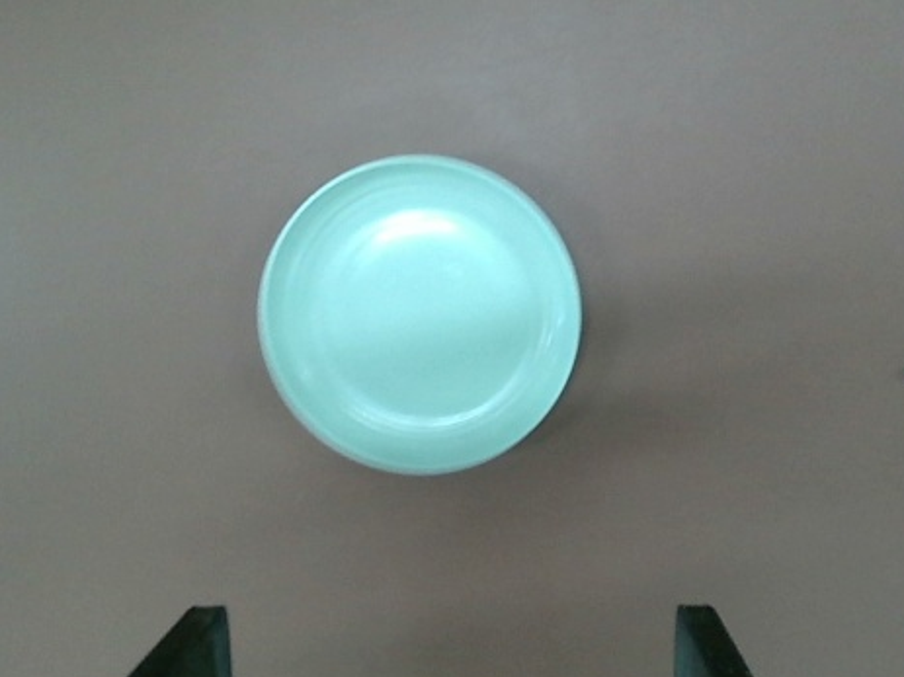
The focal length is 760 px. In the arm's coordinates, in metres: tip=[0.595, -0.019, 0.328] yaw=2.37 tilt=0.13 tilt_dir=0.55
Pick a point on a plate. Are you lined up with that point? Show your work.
Plate: pixel (420, 303)
Going straight down, the gripper lands at: (501, 327)
Gap right in the picture ≈ -0.051 m
Gap up in the picture ≈ 0.016 m
Picture right, in the arm's axes = (cos(yaw), sin(yaw)) = (cos(2.37), sin(2.37)) = (-0.717, 0.697)
Picture up, in the arm's axes = (-sin(yaw), cos(yaw)) = (-0.697, -0.717)
Move = gap right × picture right + gap up × picture up = -0.051 × (-0.717, 0.697) + 0.016 × (-0.697, -0.717) = (0.025, -0.047) m
New position = tip + move = (0.595, -0.019) + (0.025, -0.047) = (0.620, -0.066) m
Length of the move = √(0.025² + (-0.047)²) = 0.053 m
Lined up (within 0.02 m)? 0.053 ≥ 0.02, so no
